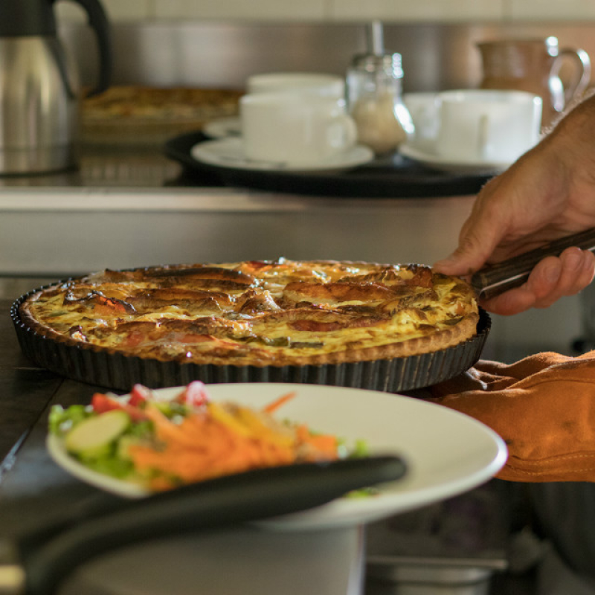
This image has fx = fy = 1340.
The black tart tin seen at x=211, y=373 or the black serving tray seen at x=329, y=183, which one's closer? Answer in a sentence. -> In the depth comparison of the black serving tray seen at x=329, y=183 and the black tart tin seen at x=211, y=373, the closer one is the black tart tin.
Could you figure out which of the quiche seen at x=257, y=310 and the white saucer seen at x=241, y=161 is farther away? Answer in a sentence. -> Between the quiche seen at x=257, y=310 and the white saucer seen at x=241, y=161, the more distant from the lens is the white saucer.
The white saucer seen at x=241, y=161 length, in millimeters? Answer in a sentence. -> The estimate for the length of the white saucer seen at x=241, y=161 is 176 mm.
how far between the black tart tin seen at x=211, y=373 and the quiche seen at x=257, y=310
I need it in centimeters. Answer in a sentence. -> The Euclidean distance from the black tart tin seen at x=211, y=373 to the quiche seen at x=257, y=310 measures 10.9 cm.
